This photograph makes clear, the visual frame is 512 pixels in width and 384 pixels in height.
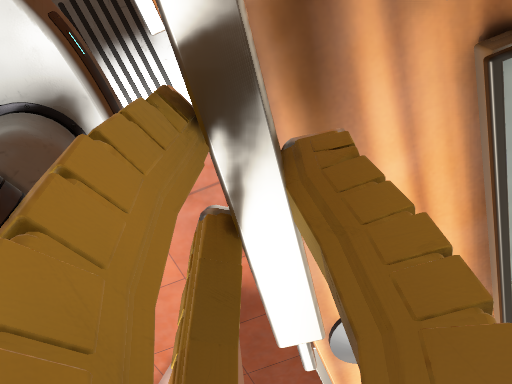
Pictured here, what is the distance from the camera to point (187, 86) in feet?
0.354

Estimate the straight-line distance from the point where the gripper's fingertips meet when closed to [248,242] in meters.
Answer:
0.022

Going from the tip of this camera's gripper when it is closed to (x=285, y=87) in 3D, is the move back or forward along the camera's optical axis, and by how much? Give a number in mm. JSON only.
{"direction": "forward", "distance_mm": 65}

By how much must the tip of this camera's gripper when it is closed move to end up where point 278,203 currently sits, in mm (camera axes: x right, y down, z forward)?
(13, 8, -7)

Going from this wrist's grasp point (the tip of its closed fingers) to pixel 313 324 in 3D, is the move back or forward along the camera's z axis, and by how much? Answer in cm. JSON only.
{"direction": "forward", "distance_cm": 2.6}

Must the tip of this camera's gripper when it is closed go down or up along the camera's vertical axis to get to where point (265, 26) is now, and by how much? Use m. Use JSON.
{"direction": "up", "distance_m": 0.068}

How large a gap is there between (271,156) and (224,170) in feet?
0.046

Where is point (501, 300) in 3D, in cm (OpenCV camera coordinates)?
(15.8, 7.0, 27.1)

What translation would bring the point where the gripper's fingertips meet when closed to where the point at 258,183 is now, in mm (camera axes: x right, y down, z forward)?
(7, 2, -11)

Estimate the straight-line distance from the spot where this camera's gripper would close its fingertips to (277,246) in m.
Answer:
0.027

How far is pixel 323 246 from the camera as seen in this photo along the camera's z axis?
92 mm

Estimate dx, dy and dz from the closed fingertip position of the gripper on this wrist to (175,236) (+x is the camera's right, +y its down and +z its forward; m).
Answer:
(-0.251, 0.147, 1.210)

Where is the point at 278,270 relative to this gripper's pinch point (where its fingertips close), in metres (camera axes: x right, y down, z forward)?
(0.014, 0.032, 0.009)

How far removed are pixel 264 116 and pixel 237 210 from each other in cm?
3.2

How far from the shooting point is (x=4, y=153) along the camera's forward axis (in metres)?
0.437

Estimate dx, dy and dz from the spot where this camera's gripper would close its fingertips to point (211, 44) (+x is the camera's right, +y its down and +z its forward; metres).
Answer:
(-0.004, -0.031, -0.034)

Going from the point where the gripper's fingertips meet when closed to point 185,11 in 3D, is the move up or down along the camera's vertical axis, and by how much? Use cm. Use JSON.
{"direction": "up", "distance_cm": 3.7}

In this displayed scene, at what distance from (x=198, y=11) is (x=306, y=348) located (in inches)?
5.38

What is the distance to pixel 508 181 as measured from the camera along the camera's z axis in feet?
0.742

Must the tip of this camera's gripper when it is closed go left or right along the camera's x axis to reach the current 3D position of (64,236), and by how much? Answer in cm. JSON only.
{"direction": "left", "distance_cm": 2.0}
